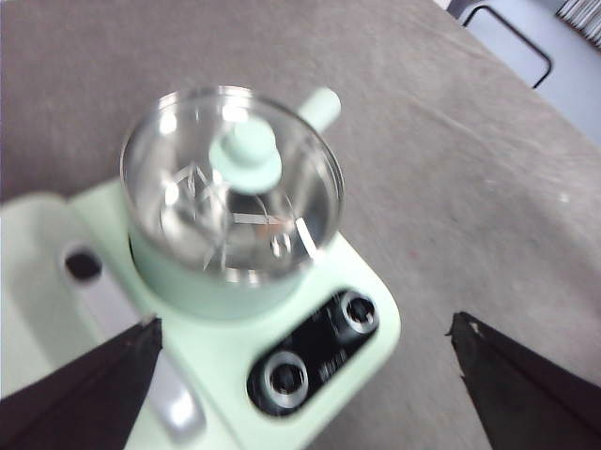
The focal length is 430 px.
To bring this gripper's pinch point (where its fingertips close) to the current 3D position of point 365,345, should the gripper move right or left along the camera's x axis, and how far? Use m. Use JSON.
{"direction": "right", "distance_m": 0.048}

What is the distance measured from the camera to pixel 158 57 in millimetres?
530

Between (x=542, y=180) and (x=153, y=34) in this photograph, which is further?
(x=542, y=180)

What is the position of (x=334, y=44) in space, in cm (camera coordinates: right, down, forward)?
(4.1, -27.6, 65.0)

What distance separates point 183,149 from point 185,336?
142 millimetres

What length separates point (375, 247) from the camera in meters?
0.487

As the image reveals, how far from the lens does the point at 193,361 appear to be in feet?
1.034

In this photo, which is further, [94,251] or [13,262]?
[13,262]

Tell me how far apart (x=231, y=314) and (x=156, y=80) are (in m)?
0.331

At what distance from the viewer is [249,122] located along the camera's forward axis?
27.4 centimetres

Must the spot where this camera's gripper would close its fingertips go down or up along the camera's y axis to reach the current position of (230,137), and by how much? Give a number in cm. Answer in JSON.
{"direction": "up", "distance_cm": 8.6}

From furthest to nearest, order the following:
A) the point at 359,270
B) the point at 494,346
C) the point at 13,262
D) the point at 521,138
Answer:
1. the point at 521,138
2. the point at 359,270
3. the point at 13,262
4. the point at 494,346

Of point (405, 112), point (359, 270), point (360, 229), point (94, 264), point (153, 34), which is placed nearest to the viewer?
point (94, 264)

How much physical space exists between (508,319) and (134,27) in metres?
0.576

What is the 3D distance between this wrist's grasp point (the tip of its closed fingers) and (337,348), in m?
0.241

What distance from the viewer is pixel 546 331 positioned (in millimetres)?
497

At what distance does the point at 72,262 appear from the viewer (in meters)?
0.259

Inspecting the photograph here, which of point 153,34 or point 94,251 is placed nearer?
point 94,251

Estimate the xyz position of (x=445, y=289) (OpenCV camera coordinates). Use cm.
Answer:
(15.7, 7.3, 48.6)

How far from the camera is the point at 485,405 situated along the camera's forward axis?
105 millimetres

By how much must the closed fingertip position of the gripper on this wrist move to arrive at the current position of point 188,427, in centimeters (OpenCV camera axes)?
(-6.9, 8.6, 12.1)

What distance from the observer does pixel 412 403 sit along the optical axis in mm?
407

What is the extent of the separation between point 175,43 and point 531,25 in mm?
2745

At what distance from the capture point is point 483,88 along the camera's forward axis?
27.94 inches

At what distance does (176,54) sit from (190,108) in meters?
0.266

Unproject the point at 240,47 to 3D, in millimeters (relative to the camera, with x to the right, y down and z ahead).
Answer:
(-91, -244, 584)

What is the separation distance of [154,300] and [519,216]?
48.3 centimetres
